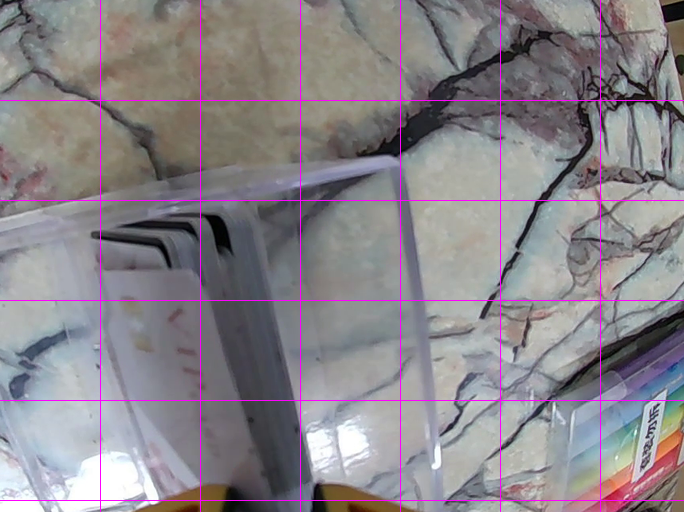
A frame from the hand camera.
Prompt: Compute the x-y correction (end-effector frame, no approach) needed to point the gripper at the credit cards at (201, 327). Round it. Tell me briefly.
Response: 1 cm left and 3 cm up, then it's aligned.

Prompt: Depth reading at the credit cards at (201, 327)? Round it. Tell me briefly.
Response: Roughly 8 cm.

